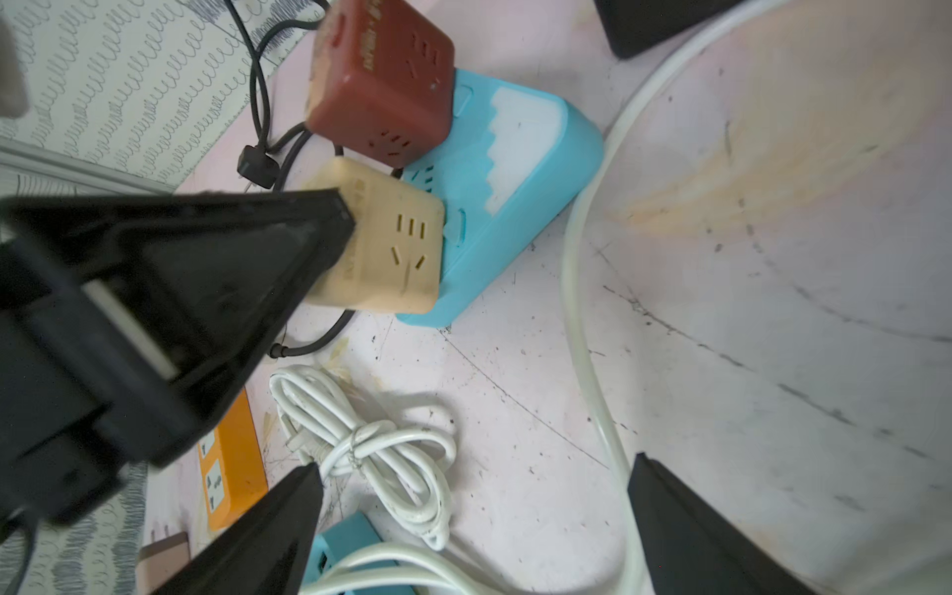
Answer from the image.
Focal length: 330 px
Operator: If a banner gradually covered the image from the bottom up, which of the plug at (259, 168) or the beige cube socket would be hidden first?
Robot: the beige cube socket
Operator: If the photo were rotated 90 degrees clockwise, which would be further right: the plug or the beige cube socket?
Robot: the plug
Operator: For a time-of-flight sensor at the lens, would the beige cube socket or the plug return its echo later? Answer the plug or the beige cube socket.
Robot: the plug
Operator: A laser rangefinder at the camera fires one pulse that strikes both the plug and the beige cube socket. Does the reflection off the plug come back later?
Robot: yes
